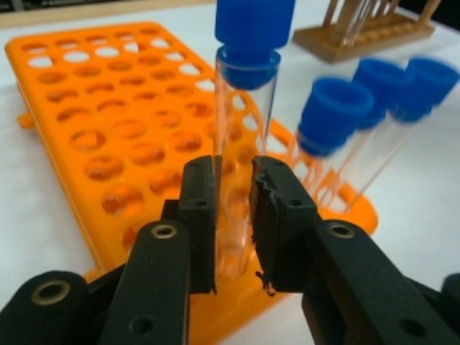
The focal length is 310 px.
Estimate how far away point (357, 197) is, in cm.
14.5
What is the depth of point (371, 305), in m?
0.05
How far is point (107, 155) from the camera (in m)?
0.15
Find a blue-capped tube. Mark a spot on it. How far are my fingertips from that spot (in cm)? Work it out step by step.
Where the fingertips would meet: at (232, 191), depth ≈ 11.2 cm
Blue-capped tube: at (433, 75), depth ≈ 9.8 cm
Ahead = object depth - fingertip depth = 9.8 - 11.2 = -1.4 cm
Right of the fingertips ≈ 6.3 cm
Down from the fingertips ≈ -3.8 cm
Straight-line distance = √(ahead² + right² + down²) = √((-1.4)² + 6.3² + (-3.8)²) = 7.5 cm
